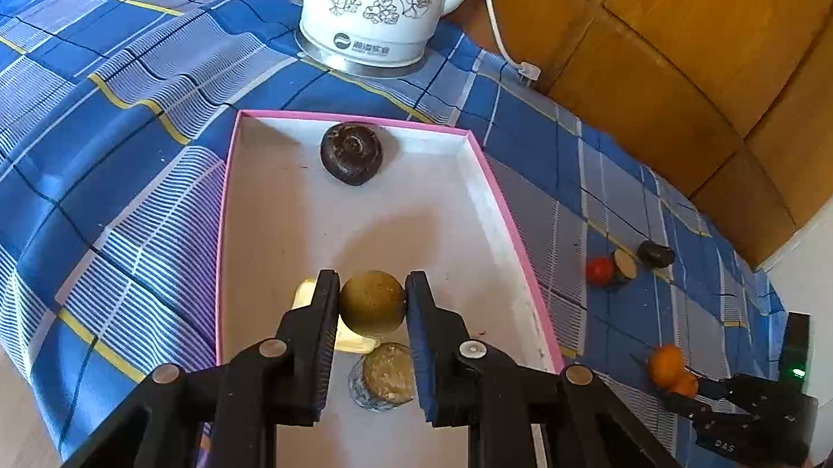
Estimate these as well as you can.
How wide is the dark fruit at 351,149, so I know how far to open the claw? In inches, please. I'd put it at 1.7 inches.
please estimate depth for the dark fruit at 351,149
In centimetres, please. Around 24.6 centimetres.
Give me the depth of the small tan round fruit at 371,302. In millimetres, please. 104 millimetres.
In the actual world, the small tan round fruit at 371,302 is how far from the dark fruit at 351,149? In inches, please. Just about 6.1 inches.
